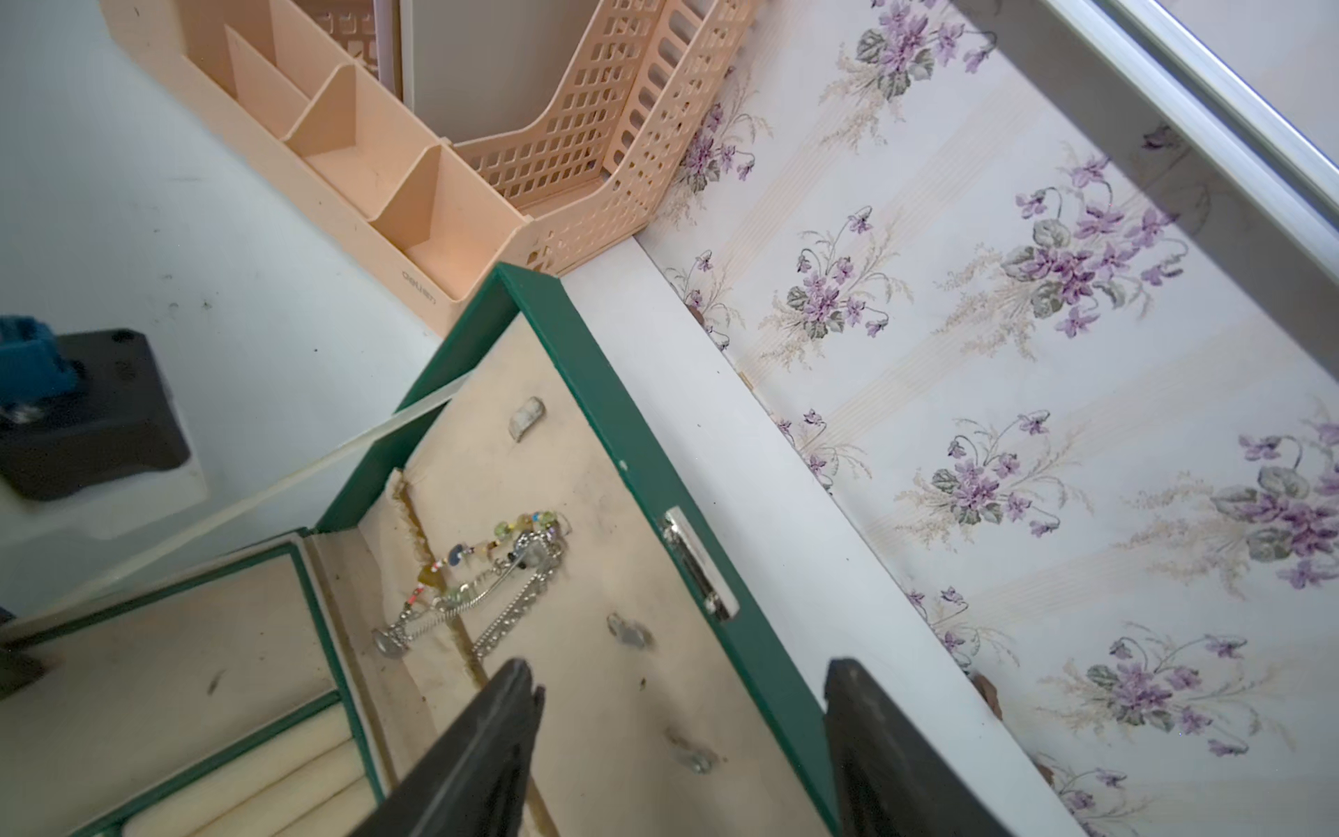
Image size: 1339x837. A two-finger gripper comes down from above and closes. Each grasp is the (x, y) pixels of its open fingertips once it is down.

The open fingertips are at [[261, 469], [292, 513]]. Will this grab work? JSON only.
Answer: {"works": true}

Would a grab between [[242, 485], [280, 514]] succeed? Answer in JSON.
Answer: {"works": true}

